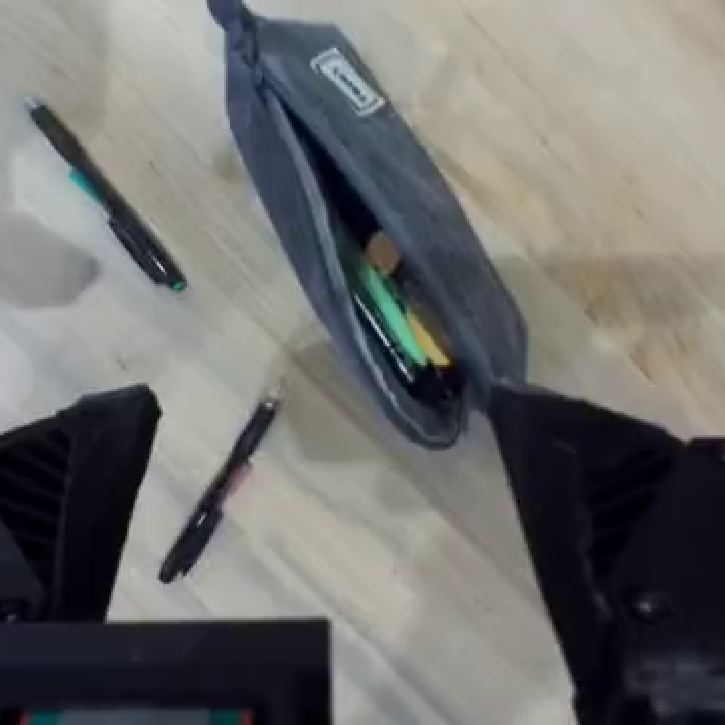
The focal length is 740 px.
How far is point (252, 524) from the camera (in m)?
0.44
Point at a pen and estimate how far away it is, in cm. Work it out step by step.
Location: (133, 232)
Edges: (27, 98), (179, 291)
Span in the image = √((179 − 27)² + (291 − 98)²) = 246 px
Physical span ≈ 14.0 cm
Depth = focal length × physical span ÷ span in the image = 740 × 14.0 ÷ 246 = 42.1 cm
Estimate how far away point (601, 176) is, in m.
0.39
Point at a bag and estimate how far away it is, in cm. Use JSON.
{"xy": [347, 180], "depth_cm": 34.1}
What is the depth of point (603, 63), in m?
0.39
